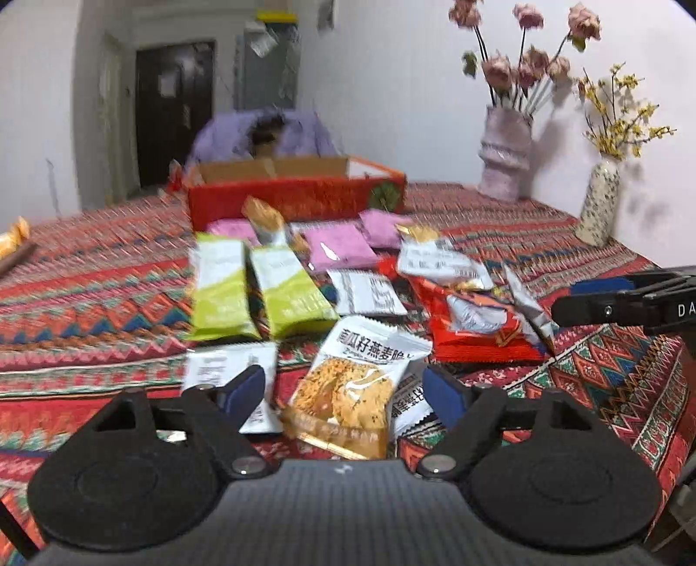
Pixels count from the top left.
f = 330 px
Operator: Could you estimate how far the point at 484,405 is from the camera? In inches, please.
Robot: 3.4 inches
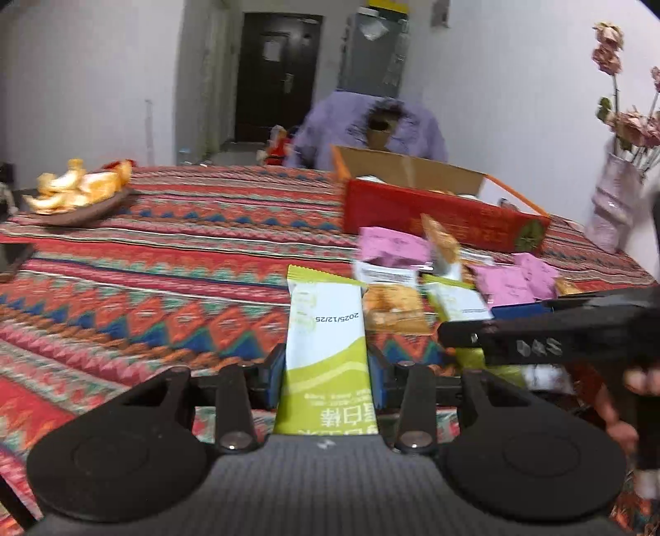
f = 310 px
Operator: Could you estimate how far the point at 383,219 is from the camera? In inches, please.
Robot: 14.5 inches
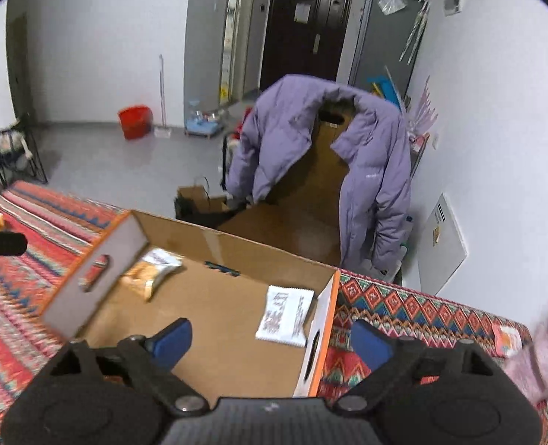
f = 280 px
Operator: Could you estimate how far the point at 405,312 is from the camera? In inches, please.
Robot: 15.4 inches
